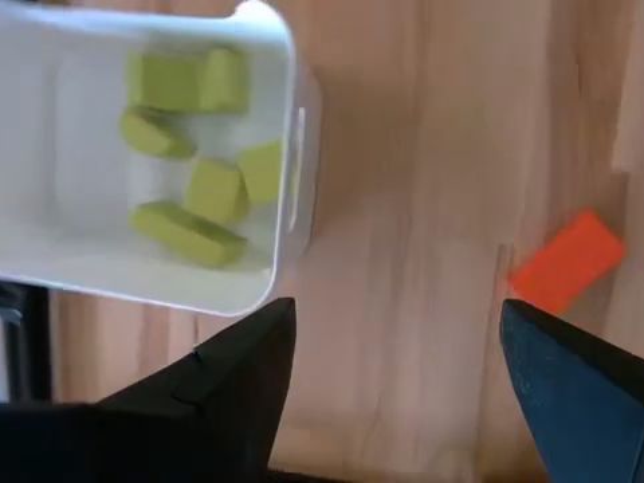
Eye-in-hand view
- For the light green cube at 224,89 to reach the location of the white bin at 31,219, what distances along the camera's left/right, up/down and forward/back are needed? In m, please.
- 0.143 m to the left, 0.069 m down and 0.046 m forward.
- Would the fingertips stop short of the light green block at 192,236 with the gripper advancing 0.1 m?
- Yes.
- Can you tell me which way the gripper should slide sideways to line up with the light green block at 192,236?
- Left.
